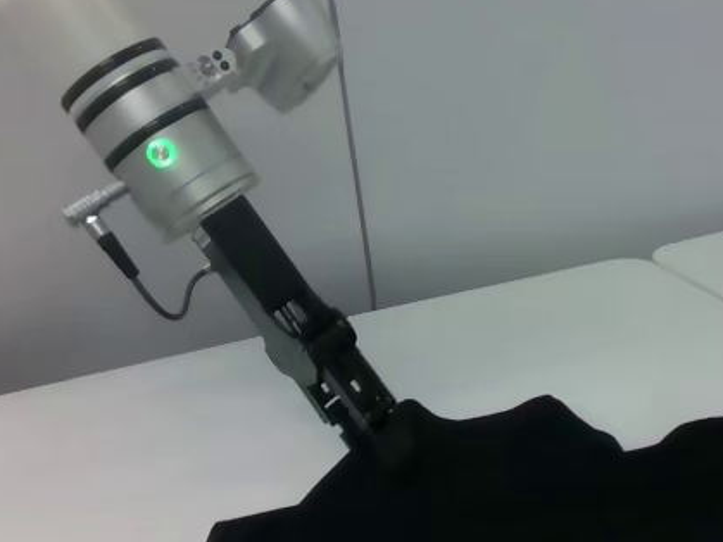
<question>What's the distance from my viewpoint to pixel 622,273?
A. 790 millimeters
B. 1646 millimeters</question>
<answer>A. 790 millimeters</answer>
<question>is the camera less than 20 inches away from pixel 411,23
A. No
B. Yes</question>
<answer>A. No</answer>
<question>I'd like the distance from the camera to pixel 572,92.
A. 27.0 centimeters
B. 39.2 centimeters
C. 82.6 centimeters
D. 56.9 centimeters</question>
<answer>C. 82.6 centimeters</answer>
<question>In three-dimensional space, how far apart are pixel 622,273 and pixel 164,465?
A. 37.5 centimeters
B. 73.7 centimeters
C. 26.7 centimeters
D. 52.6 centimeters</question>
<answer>A. 37.5 centimeters</answer>
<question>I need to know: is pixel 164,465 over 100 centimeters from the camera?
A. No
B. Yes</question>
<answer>A. No</answer>
